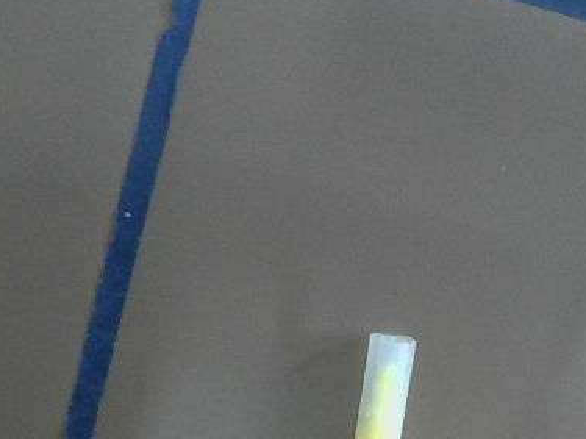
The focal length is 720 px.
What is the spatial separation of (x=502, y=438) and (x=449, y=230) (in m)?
0.08

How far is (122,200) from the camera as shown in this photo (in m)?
0.24

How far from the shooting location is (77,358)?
0.811 feet

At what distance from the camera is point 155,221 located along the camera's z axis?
0.802ft

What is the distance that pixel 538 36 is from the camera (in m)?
0.24

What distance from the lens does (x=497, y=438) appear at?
0.24 metres

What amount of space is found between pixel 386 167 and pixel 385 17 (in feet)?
0.16

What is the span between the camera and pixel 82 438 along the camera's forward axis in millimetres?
249

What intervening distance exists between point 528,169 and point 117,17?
0.471 feet

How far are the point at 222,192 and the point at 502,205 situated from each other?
0.09 meters

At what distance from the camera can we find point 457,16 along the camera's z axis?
23.8 cm

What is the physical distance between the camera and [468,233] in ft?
0.79

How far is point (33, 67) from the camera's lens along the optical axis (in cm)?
24.3

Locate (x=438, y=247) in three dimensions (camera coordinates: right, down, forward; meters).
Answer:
(0.049, 0.009, 0.242)

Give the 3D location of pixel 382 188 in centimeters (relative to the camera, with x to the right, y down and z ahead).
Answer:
(3.0, -1.0, 24.1)

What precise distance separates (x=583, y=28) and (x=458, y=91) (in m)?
0.05

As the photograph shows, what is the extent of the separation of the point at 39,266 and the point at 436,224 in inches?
5.23

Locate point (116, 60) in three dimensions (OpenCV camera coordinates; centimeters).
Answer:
(-5.7, -5.1, 24.2)
